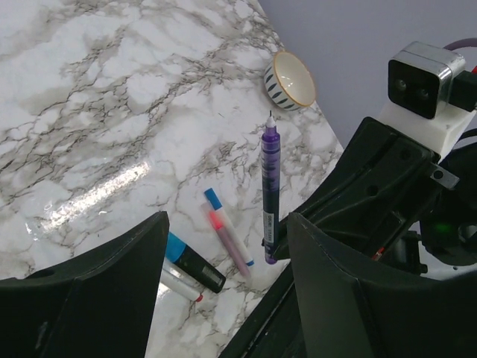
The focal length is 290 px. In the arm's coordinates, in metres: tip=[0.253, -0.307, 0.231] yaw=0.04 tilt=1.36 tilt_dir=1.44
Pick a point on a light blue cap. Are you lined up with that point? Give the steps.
Light blue cap: at (177, 248)
Going straight down, the gripper lands at: (110, 267)
Offset right in the image ≈ 0.066 m
Offset up in the image ≈ 0.025 m
Image right, in the arm's axes = (cos(yaw), sin(yaw)) = (cos(0.04), sin(0.04)) = (0.999, 0.040)
Image up, in the arm's axes = (-sin(yaw), cos(yaw)) = (-0.040, 0.999)
Move = offset right × image right + offset up × image up = 0.066 × (0.999, 0.040) + 0.025 × (-0.040, 0.999) = (0.065, 0.028) m
Goal = tip + move = (0.253, -0.307) + (0.065, 0.028) = (0.318, -0.279) m
Length of the move = √(0.065² + 0.028²) = 0.071 m
Lined up (within 0.02 m)? 0.071 ≥ 0.02, so no
